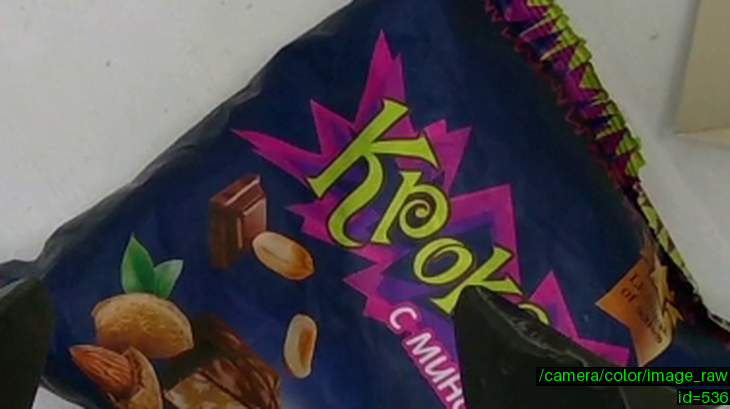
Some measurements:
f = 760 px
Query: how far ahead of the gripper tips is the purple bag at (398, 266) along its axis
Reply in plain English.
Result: 1.9 inches or so.
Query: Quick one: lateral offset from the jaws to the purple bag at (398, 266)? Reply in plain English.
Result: Probably 1.6 inches to the right.
